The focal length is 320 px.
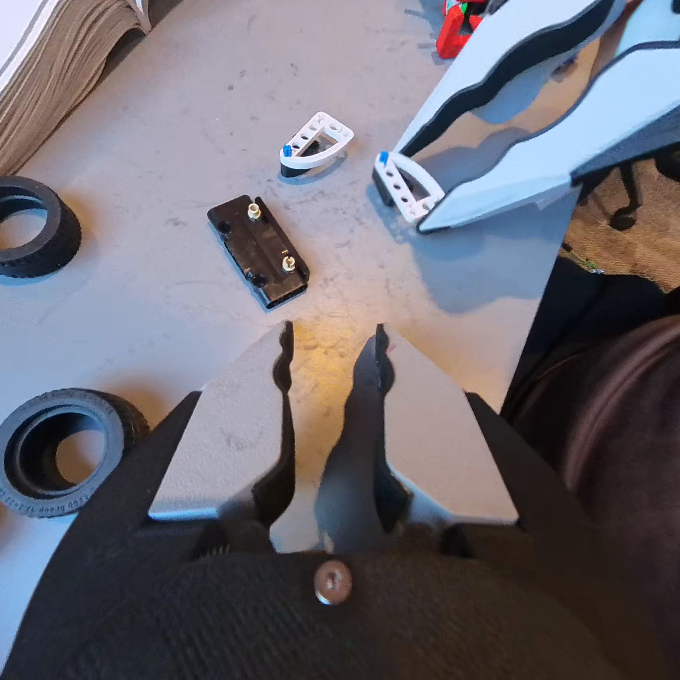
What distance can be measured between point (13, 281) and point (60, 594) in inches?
5.96

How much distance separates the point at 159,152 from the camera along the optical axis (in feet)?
0.57

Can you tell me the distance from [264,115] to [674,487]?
0.29 meters

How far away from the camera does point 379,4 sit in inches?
9.23

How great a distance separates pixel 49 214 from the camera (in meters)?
0.14

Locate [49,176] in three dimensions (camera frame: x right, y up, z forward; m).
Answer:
(-0.141, 0.078, 0.160)

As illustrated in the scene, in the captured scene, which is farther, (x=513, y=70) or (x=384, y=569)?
(x=513, y=70)

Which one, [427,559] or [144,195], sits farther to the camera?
[144,195]

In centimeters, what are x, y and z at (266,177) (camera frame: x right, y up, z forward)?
(-4.0, 8.6, 18.0)

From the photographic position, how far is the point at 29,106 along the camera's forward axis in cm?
15.2

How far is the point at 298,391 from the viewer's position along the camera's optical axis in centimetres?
14.7

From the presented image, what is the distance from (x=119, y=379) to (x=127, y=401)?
1.0 centimetres

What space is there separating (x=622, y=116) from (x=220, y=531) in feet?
0.59

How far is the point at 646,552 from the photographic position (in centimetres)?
15.4

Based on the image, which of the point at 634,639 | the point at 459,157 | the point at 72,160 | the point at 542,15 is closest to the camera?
the point at 634,639

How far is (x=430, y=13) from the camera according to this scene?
24.0cm

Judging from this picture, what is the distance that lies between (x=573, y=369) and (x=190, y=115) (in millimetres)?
299

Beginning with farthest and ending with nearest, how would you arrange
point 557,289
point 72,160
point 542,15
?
point 557,289 → point 72,160 → point 542,15

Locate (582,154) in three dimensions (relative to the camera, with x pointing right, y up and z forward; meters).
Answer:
(0.091, 0.069, 0.128)

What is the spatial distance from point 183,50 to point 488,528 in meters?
0.27

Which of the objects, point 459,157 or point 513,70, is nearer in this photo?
point 513,70

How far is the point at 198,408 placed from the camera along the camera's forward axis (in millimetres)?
86

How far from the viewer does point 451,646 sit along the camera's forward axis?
41mm
